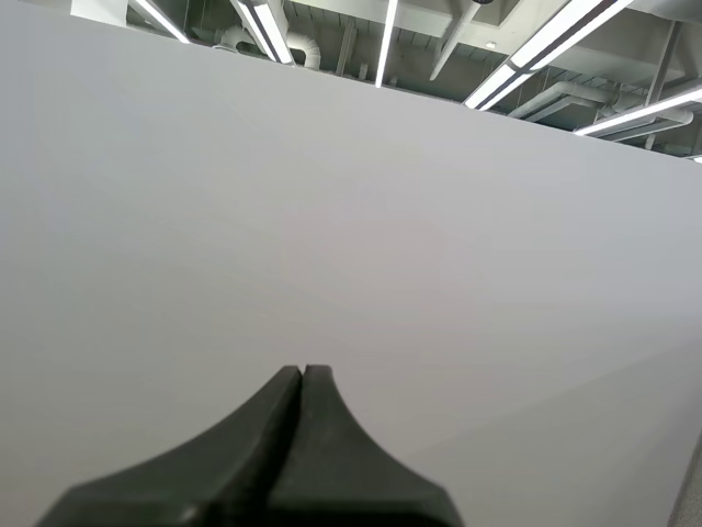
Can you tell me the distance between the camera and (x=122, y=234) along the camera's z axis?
0.452 metres

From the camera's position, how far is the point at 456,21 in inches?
143.48

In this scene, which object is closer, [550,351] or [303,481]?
[303,481]

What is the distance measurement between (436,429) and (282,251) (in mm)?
265

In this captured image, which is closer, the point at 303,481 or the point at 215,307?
the point at 303,481

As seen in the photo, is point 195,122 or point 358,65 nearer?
point 195,122

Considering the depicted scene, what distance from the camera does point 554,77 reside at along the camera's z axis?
4.227 metres

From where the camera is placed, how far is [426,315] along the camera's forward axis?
0.463 metres

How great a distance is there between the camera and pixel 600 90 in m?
4.117

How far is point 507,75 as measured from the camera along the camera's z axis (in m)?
3.059

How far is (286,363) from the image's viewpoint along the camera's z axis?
472mm

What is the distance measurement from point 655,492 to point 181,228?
2.026ft

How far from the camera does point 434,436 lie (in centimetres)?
48.3

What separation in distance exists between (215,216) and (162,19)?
4.117 meters

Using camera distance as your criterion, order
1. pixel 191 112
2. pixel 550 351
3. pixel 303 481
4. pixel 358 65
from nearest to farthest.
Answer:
pixel 303 481 < pixel 191 112 < pixel 550 351 < pixel 358 65

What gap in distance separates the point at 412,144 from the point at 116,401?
17.18 inches

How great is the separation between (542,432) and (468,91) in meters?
4.808

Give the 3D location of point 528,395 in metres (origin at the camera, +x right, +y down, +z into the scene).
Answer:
(0.196, 0.144, 0.476)

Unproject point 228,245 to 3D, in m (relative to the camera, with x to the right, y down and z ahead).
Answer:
(-0.133, -0.024, 0.453)

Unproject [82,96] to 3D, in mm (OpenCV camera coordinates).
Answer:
(-279, -177, 432)

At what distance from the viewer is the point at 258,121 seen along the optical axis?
436mm

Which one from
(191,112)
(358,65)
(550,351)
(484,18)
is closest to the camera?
(191,112)

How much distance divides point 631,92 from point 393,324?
15.868ft
